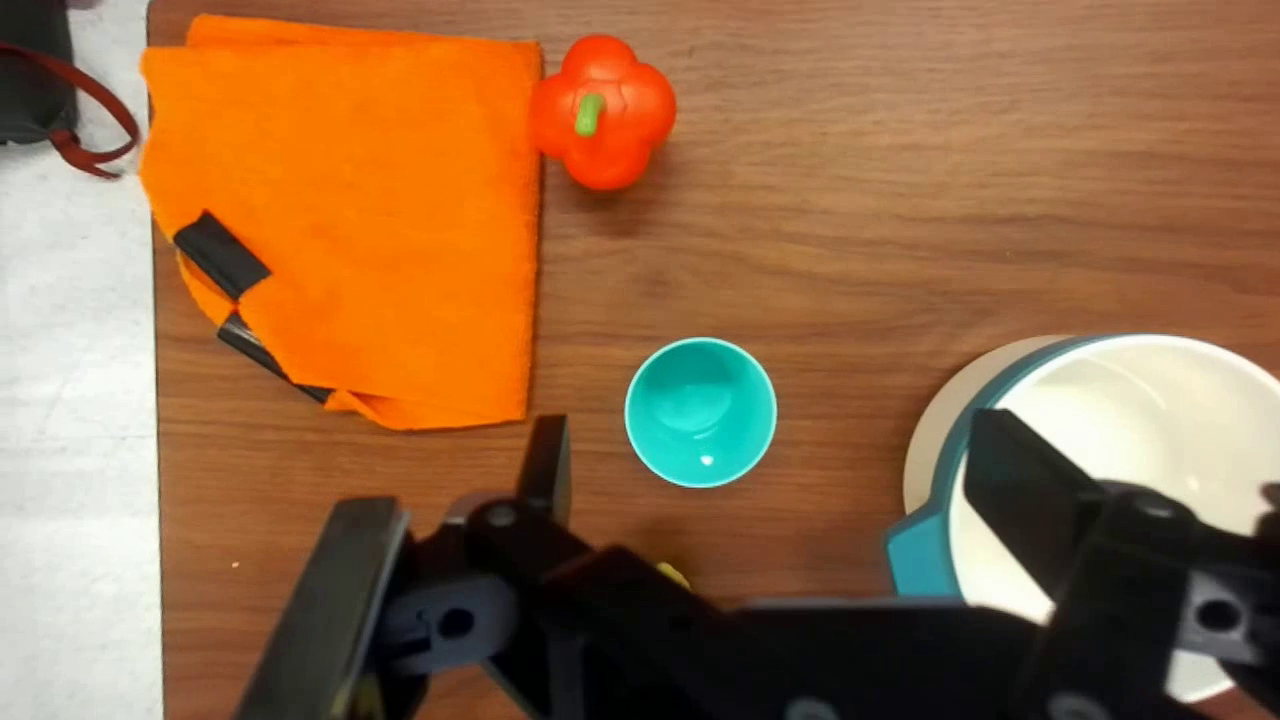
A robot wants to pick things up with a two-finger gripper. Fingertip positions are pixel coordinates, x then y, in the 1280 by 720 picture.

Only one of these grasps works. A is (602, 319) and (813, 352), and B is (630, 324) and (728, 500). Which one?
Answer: B

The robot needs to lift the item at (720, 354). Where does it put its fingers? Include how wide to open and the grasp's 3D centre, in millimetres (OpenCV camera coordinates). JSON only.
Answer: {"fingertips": [[605, 436], [789, 371]], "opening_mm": 80, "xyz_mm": [23, 17, 304]}

